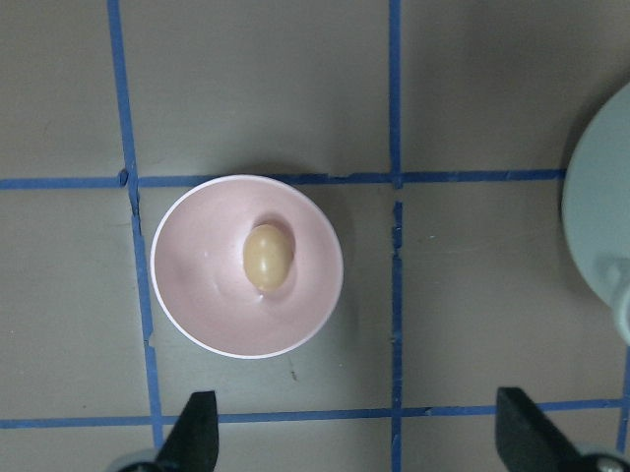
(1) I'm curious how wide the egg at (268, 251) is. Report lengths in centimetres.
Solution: 4.3 centimetres.
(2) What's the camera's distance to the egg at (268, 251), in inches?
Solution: 15.3 inches.
